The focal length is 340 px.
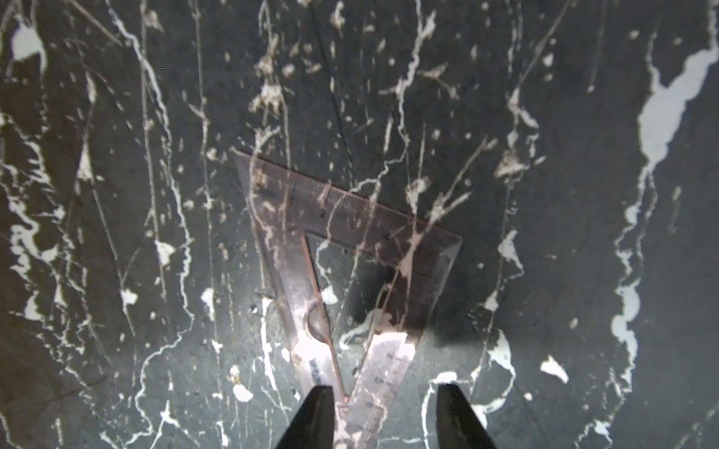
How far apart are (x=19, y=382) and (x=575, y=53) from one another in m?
0.21

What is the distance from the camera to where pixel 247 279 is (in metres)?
0.11

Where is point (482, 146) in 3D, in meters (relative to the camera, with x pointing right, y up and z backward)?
(0.035, 0.021, -0.092)

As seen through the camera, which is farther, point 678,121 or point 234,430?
point 234,430

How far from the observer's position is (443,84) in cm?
8.8

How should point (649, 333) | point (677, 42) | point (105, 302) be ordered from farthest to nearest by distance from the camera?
1. point (105, 302)
2. point (649, 333)
3. point (677, 42)

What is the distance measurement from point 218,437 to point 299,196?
0.310 feet

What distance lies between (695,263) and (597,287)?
0.093 feet

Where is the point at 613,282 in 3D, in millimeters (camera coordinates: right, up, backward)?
(78, -17, -98)

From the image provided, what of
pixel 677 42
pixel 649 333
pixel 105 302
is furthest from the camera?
pixel 105 302

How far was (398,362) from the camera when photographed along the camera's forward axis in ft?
0.38

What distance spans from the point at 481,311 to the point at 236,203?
0.272 ft

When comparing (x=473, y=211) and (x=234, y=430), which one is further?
(x=234, y=430)

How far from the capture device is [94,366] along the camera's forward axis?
13.2cm

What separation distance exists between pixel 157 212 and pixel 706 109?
0.524ft

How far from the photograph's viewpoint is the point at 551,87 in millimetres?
85

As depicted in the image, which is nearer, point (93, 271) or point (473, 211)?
point (473, 211)

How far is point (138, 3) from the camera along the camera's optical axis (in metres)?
0.09

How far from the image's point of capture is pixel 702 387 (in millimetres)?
104

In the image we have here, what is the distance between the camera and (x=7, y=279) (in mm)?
125

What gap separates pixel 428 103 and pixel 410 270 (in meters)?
0.05

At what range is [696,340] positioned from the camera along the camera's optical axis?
0.10 m

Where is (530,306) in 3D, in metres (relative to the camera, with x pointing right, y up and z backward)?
(0.055, -0.024, -0.103)
